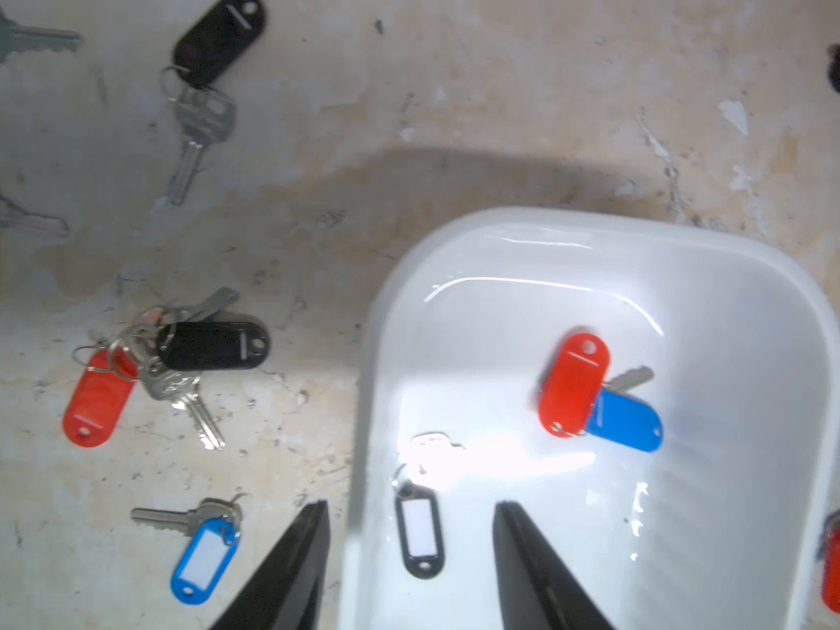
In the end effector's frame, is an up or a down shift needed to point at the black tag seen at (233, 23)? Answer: up
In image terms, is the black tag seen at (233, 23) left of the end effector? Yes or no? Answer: yes
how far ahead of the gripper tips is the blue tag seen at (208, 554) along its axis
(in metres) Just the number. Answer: 0.048
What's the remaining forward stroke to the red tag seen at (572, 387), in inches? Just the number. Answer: 2.9
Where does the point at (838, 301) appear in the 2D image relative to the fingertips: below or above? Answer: above
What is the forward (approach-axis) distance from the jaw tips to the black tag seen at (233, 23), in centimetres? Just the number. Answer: 13.7
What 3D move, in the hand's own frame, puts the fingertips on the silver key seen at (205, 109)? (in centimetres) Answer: left: 10.0, up: 9.5 and forward: 12.5
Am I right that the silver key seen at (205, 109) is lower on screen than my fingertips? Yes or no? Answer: no
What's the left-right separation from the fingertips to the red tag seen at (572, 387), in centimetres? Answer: right: 7.2
